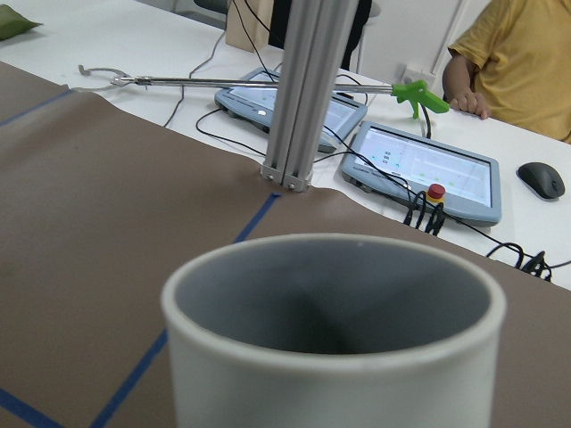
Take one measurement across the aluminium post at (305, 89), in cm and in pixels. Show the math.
True size ≈ 6.3 cm
Edge pixels: (278, 82), (330, 96)
Apparent size = sqrt((330 - 278)^2 + (96 - 82)^2) = 54 px
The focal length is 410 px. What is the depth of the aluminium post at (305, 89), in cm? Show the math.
Distance = focal length * true size / apparent size = 410 * 6.3 / 54 = 47.8 cm
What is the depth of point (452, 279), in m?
0.15
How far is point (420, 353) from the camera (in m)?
0.10
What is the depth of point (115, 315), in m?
0.40
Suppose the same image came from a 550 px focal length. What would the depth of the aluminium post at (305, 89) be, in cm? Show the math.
Distance = focal length * true size / apparent size = 550 * 6.3 / 54 = 64.2 cm
